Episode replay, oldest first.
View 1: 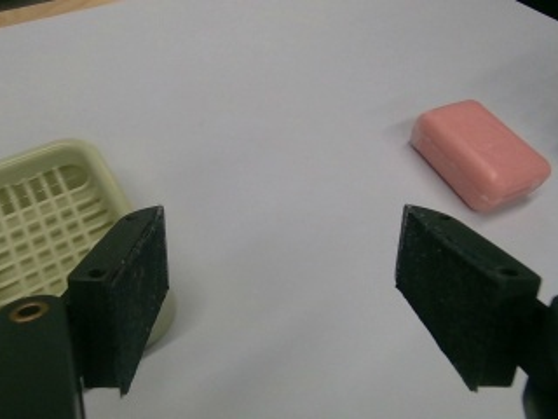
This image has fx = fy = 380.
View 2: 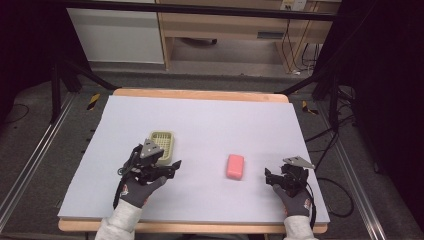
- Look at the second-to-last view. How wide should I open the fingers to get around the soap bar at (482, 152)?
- 0.078 m
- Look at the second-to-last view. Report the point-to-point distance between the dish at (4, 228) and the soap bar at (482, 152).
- 0.282 m
